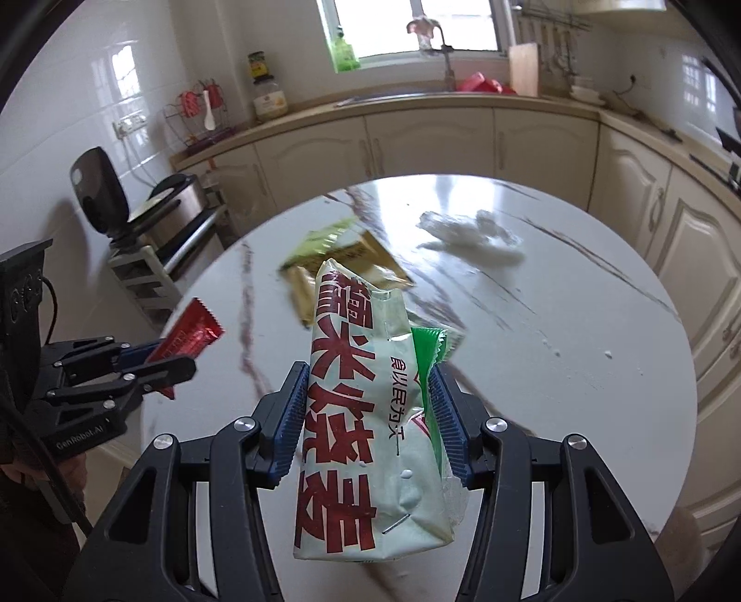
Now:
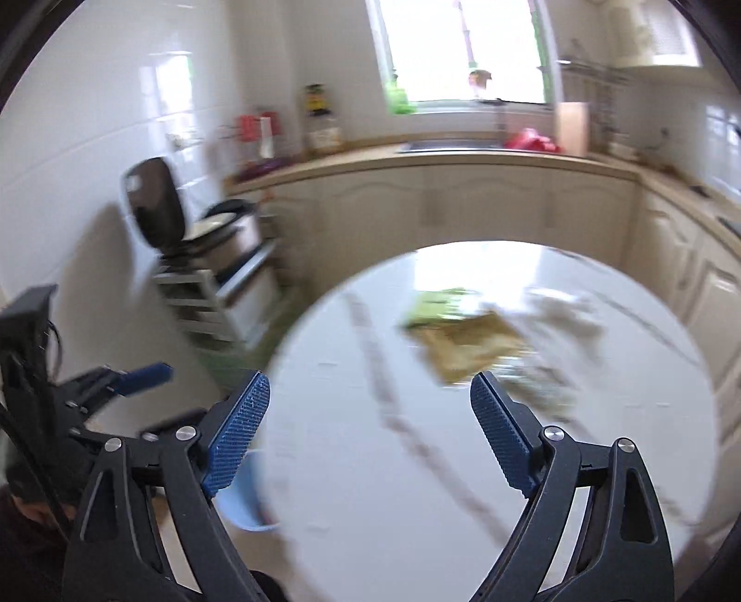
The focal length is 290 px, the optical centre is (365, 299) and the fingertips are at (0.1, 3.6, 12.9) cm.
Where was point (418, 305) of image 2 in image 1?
[301, 245]
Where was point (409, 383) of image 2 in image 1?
[267, 324]
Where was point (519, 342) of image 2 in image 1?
[400, 274]
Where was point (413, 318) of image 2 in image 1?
[290, 258]
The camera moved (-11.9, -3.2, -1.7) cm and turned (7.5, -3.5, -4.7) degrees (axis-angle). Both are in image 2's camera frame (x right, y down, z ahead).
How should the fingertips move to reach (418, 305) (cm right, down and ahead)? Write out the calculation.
Match in image 1: (301, 245)
Lens distortion: small
Corrected for the turn = (301, 245) rotated by (-7.5, 3.5, 4.7) degrees = (323, 280)
Disparity in x = 323 - 418 = -95 px
Pixels from centre = 323 - 365 = -42 px
Depth = (focal length * move right - pixels from centre * move ahead) / disparity = (290 * (-11.9) - (-42) * (-1.7)) / (-95) = (-3451 - 71.4) / (-95) = -3522.4 / (-95) = 37.1 cm
Right of the camera = (x - centre x) * depth / focal length = (418 - 365) * 37.1 / 290 = 6.8 cm
Down from the camera = (y - centre y) * depth / focal length = (305 - 299) * 37.1 / 290 = 0.8 cm
From the fingertips = (right, down, depth) - fingertips = (6.8, 0.8, 37.1) - (0.1, 3.6, 12.9) = (6.7, -2.8, 24.2) cm
Between the fingers? no
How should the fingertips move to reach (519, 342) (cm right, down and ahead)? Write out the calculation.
Match in image 1: (400, 274)
Lens distortion: too large to triangulate
Depth: about 28.3 cm
Right of the camera: about 16.8 cm
Down from the camera: about 4.8 cm
From the fingertips = (right, down, depth) - fingertips = (16.8, 4.8, 28.3) - (0.1, 3.6, 12.9) = (16.7, 1.2, 15.4) cm
Between the fingers? no
